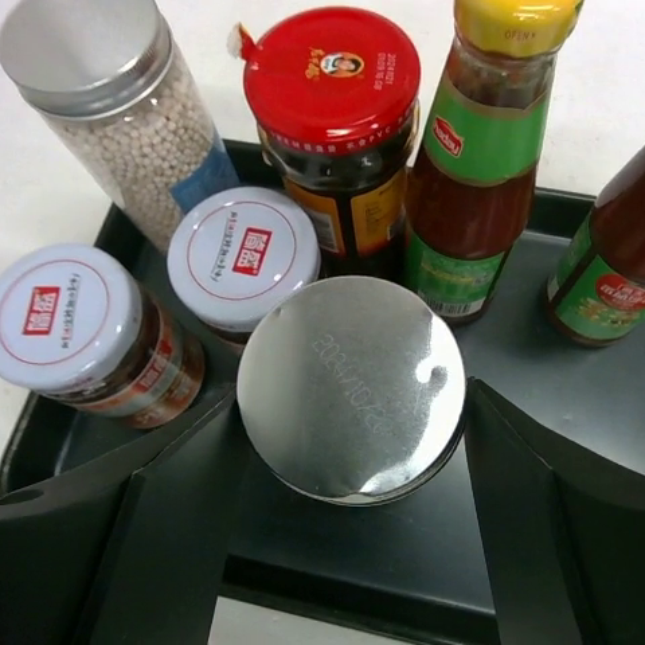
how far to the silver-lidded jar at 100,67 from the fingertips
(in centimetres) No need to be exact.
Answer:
14 cm
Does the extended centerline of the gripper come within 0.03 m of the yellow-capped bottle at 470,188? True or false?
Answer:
false
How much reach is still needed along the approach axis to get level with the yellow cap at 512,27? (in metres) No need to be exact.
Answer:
0.06 m
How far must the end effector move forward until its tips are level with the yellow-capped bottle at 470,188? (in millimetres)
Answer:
74 mm
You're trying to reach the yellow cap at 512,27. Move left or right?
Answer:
right
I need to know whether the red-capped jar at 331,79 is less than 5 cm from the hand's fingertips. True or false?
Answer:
false
